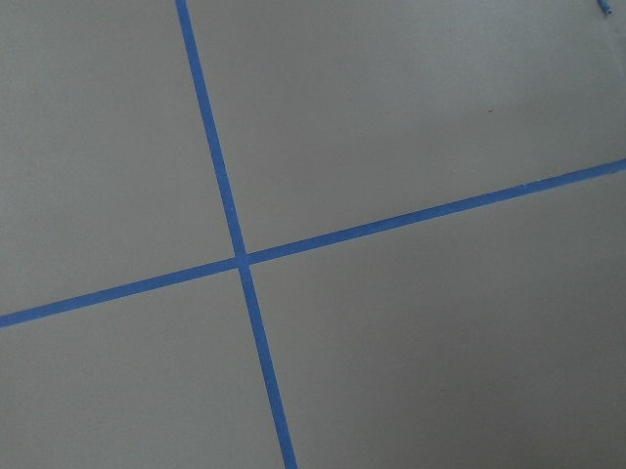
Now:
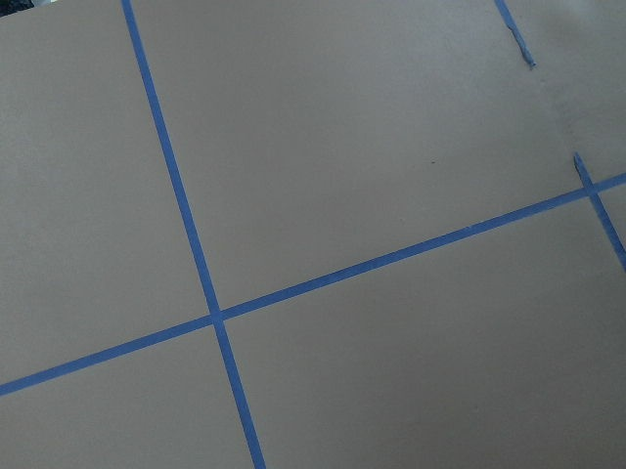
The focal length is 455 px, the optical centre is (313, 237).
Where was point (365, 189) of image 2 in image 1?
[414, 133]
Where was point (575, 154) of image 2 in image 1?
out of view
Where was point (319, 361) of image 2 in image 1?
[351, 315]
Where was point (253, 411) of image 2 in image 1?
[277, 364]
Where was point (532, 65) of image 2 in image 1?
[607, 13]
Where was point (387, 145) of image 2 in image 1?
[442, 87]
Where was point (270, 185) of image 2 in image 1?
[309, 120]
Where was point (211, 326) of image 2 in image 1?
[236, 270]
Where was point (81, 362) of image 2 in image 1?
[91, 298]
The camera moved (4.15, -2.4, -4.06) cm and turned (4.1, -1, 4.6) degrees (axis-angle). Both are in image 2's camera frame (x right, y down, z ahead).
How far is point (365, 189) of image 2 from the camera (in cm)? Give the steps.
In image 1: (414, 133)
Lens distortion: small
Corrected for the turn = (414, 133) rotated by (-4.1, 1, -4.6) degrees = (414, 158)
Parallax in x = 414 - 365 = 49 px
Pixels from centre = 414 - 313 = 101 px
Depth = (focal length · move right - pixels from centre · move ahead) / parallax = (455 · 4.15 - 101 · (-4.06)) / 49 = (1888.25 - (-410.06)) / 49 = 2298.31 / 49 = 46.9 cm
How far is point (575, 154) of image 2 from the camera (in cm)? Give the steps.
In image 1: out of view, so can't triangulate
Estimated depth ≈ 47.6 cm
